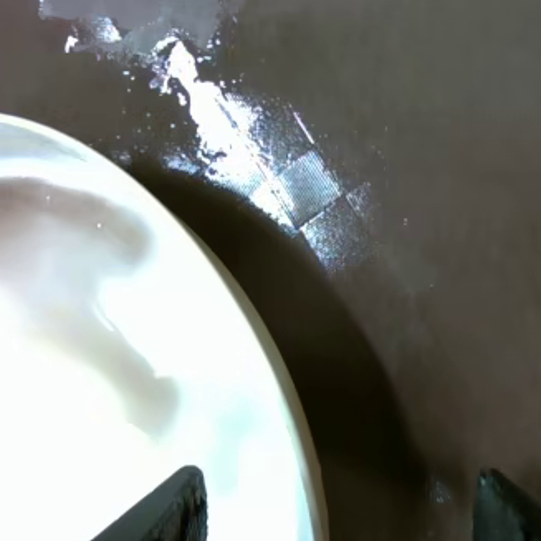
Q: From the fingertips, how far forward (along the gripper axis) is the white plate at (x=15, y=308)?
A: Approx. 4.7cm.
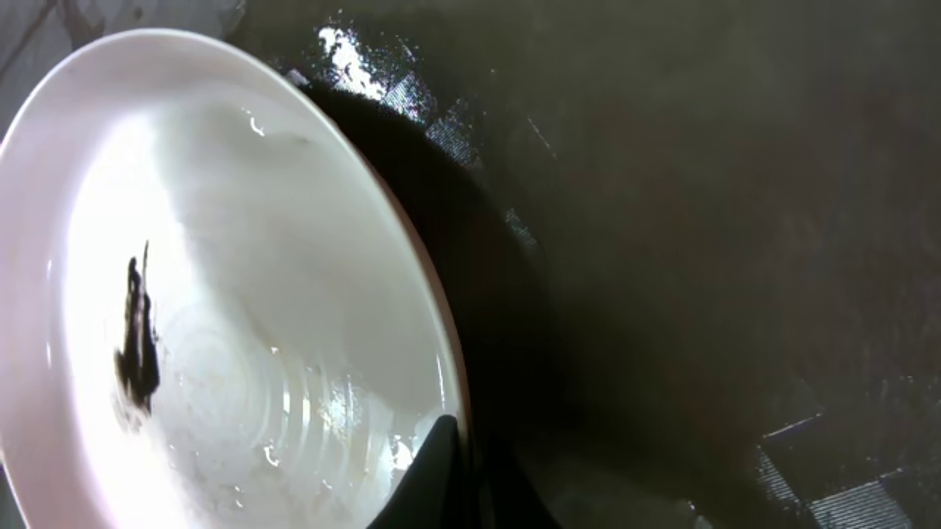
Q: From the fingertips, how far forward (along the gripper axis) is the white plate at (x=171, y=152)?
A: Approx. 6.7cm.
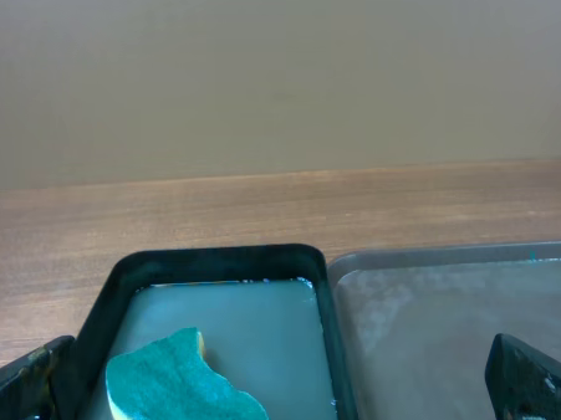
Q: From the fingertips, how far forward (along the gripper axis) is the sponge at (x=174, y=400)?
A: Approx. 9.8cm.
